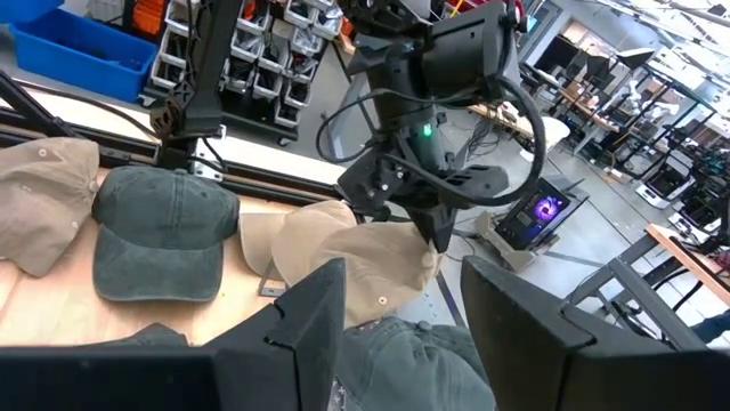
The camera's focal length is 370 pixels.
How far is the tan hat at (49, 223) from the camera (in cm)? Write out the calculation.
Actual size ≈ 17.0 cm
Edges: (49, 138), (49, 270)
Size in pixels = 270 - 138 = 132 px
Distance from the camera = focal length * actual size / size in pixels = 370 * 17.0 / 132 = 47.7 cm
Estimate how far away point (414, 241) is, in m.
0.403
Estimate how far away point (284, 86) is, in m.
2.261
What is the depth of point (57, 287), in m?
0.438
